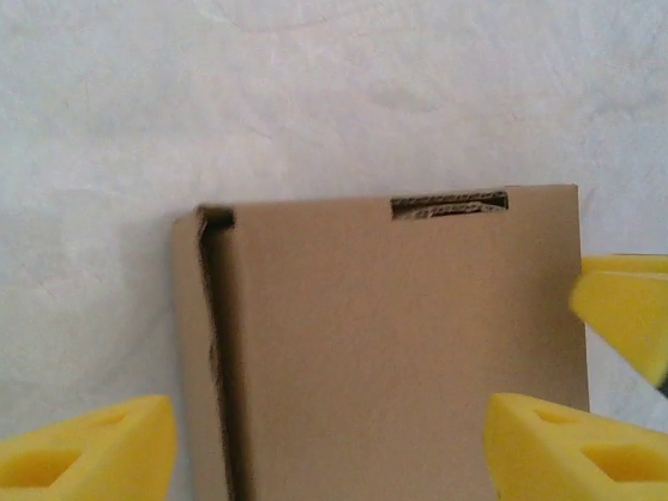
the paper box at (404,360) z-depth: 15.3 cm.
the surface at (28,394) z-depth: 13.5 cm.
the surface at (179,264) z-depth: 15.4 cm.
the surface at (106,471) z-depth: 6.5 cm.
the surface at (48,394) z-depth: 13.8 cm.
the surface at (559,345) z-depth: 18.8 cm.
